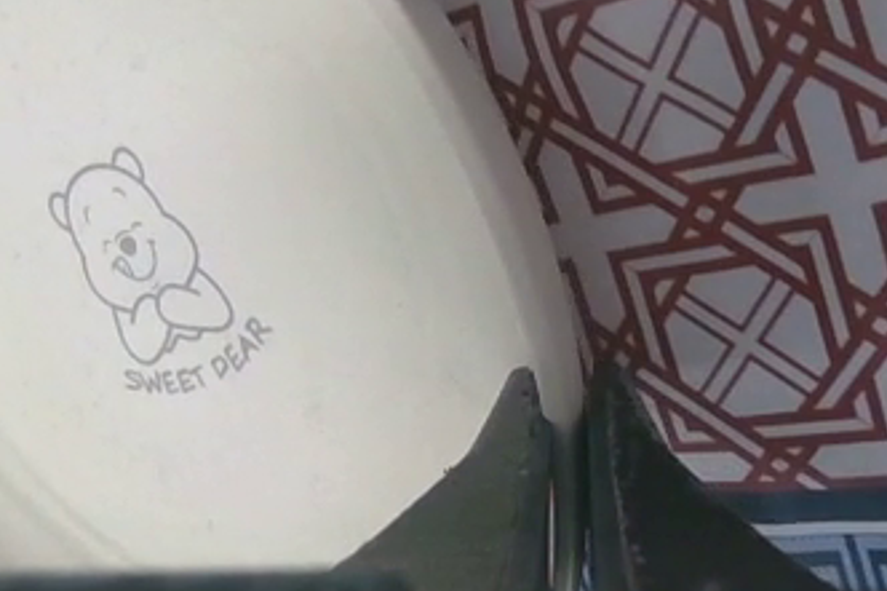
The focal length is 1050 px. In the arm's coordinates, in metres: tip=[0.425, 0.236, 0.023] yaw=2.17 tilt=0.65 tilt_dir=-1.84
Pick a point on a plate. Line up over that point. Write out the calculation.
Plate: pixel (76, 145)
Going straight down, the gripper lands at: (596, 367)
Gap right in the picture ≈ -0.093 m
Gap up in the picture ≈ 0.026 m
Picture right, in the arm's axes = (cos(yaw), sin(yaw)) = (cos(2.17), sin(2.17)) = (-0.564, 0.826)
Picture up, in the arm's axes = (-sin(yaw), cos(yaw)) = (-0.826, -0.564)
Move = gap right × picture right + gap up × picture up = -0.093 × (-0.564, 0.826) + 0.026 × (-0.826, -0.564) = (0.031, -0.091) m
New position = tip + move = (0.425, 0.236) + (0.031, -0.091) = (0.456, 0.145) m
Distance to move = √(0.031² + (-0.091)²) = 0.096 m
Lined up before the move (within 0.02 m)? 0.096 ≥ 0.02, so no
